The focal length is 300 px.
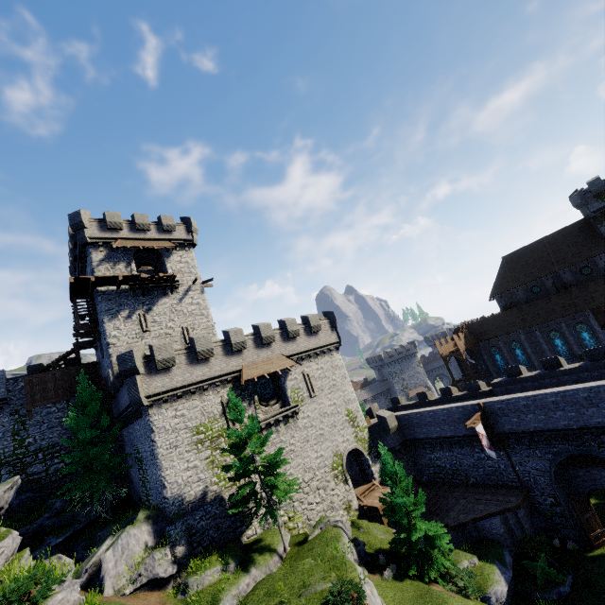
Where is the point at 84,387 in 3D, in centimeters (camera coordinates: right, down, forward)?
(-1877, 729, 2606)

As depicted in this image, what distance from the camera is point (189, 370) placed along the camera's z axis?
76.1 ft

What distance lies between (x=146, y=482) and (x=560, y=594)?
91.5 ft

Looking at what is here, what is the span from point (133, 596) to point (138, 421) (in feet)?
32.2

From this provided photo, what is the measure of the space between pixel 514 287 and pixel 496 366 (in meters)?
12.5

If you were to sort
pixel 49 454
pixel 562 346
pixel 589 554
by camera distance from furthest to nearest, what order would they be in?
pixel 562 346 > pixel 49 454 > pixel 589 554

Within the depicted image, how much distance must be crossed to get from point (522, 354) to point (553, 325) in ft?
19.4

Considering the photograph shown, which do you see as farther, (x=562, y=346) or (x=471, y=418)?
(x=562, y=346)

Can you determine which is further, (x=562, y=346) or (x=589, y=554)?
(x=562, y=346)

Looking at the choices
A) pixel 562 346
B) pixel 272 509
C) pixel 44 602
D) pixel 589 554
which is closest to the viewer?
pixel 44 602

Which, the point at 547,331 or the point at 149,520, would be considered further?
the point at 547,331

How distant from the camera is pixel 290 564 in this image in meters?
18.4

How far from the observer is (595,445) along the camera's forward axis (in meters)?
20.9

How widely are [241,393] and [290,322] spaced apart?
826 cm

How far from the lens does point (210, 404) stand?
23469mm

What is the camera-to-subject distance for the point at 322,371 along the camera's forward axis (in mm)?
30891

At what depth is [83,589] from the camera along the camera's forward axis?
17.0m

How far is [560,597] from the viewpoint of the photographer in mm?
18266

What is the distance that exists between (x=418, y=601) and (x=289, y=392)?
51.3ft

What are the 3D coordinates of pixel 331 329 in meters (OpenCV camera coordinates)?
(3.18, 2.97, 33.34)

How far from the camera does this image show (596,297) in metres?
38.1

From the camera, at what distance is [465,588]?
17656 mm

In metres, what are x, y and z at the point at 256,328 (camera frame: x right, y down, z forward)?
(-4.24, 2.40, 27.95)
